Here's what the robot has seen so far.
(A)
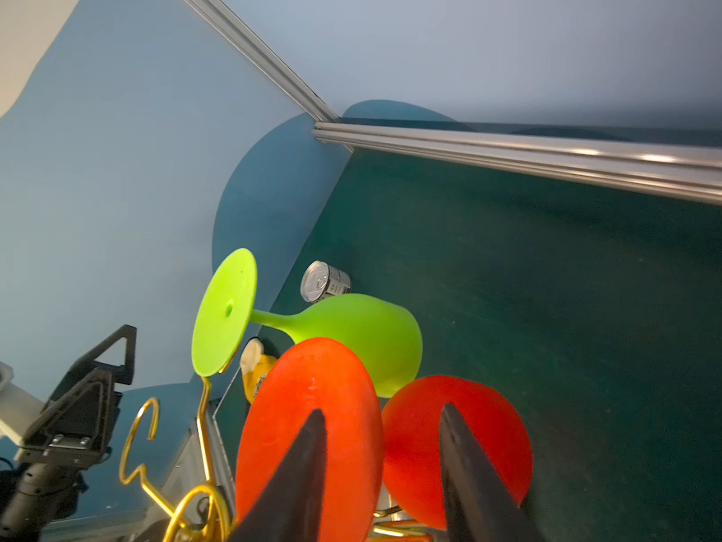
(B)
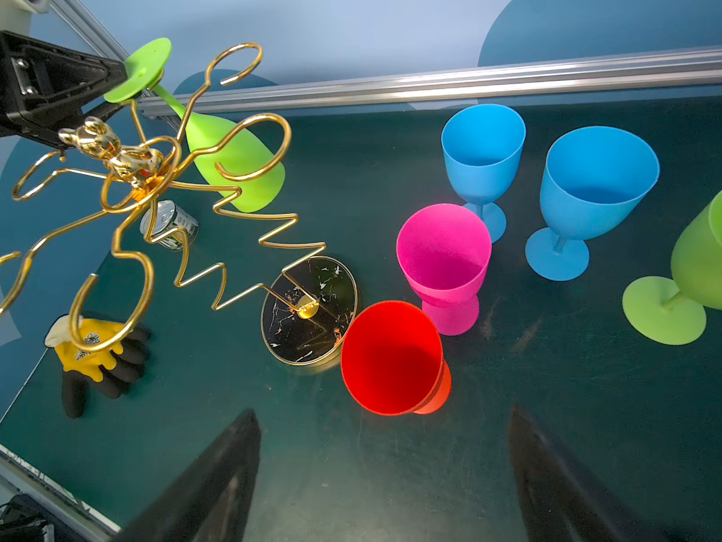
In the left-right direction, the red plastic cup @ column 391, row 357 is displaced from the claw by 1.8 centimeters right.
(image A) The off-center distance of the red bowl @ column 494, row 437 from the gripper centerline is 6.6 centimeters right.
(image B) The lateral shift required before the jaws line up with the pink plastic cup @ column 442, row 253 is 7.5 centimeters right.
